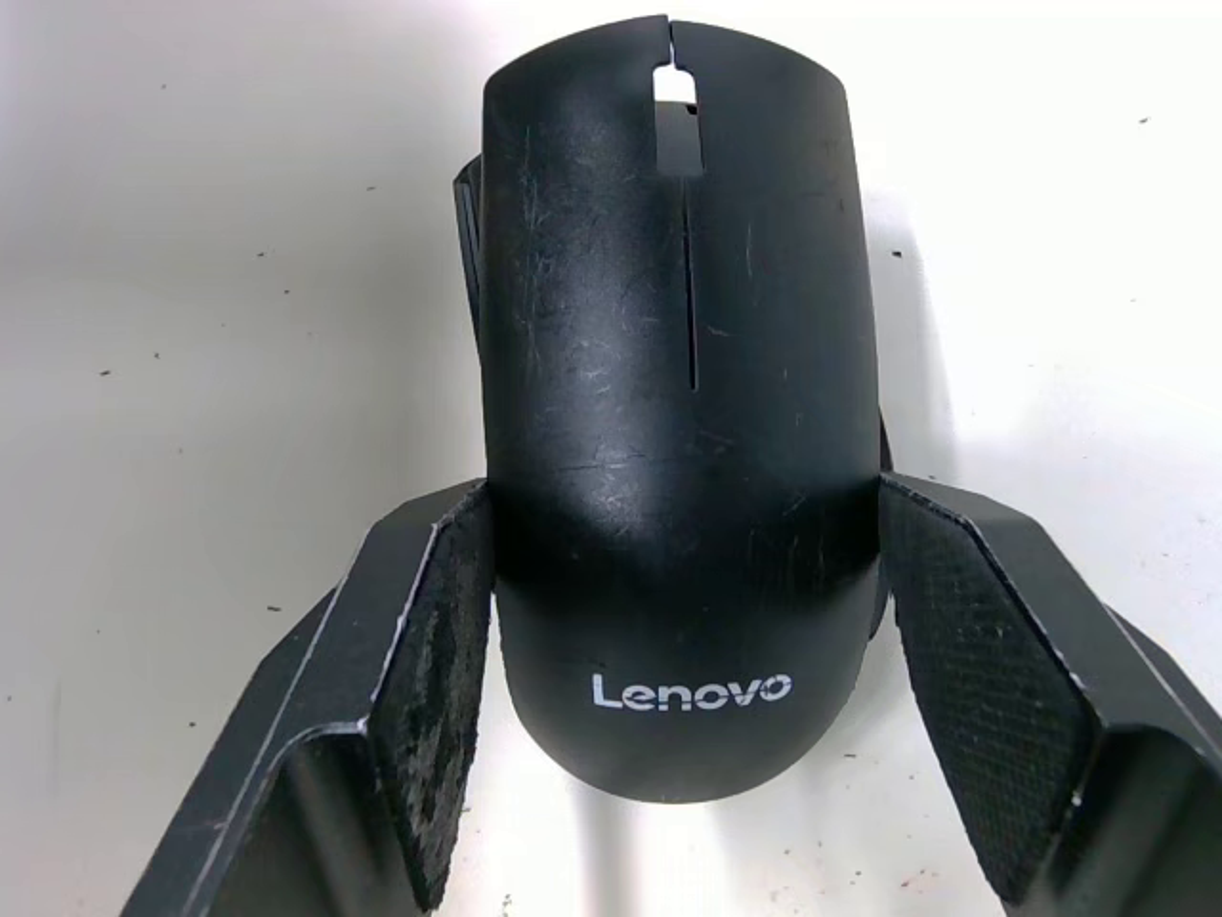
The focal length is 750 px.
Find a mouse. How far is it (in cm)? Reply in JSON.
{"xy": [669, 268], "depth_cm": 9.1}
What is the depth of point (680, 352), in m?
0.090
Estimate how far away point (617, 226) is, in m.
0.093
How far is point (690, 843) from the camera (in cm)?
11.5
